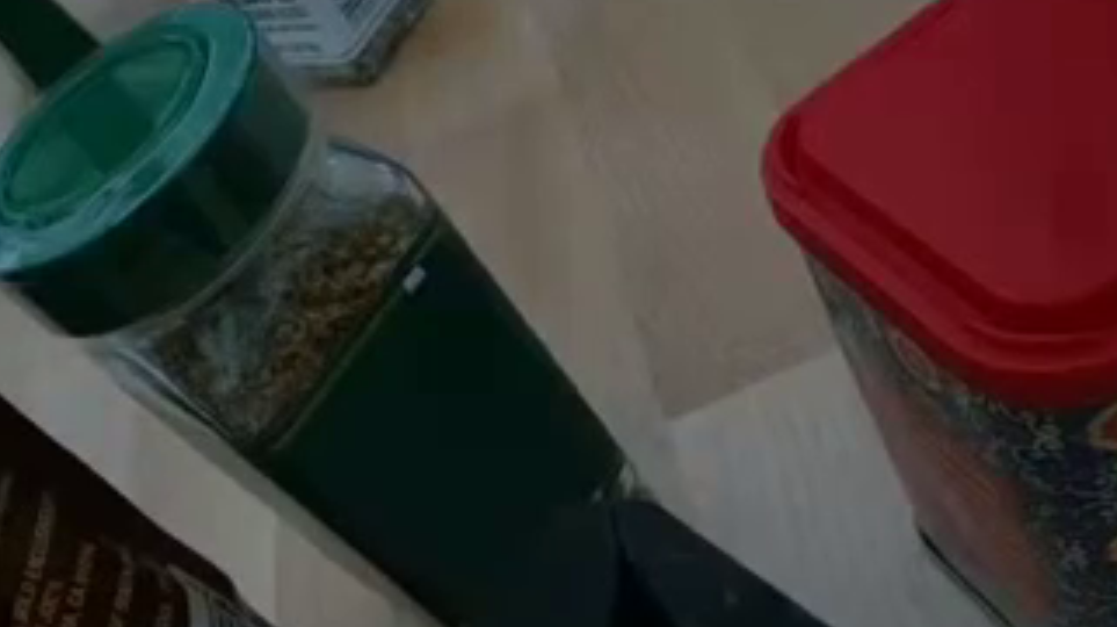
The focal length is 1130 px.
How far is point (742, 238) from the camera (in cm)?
22.6
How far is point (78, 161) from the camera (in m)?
0.134
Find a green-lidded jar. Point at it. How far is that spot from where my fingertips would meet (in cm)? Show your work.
Where the fingertips would meet: at (614, 545), depth ≈ 10.9 cm
Green-lidded jar: at (227, 245), depth ≈ 12.9 cm
Ahead = object depth − fingertip depth = 12.9 − 10.9 = 2.0 cm
Right of the fingertips ≈ -4.2 cm
Down from the fingertips ≈ -3.1 cm
Straight-line distance = √(ahead² + right² + down²) = √(2.0² + (-4.2)² + (-3.1)²) = 5.6 cm
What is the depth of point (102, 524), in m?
0.145
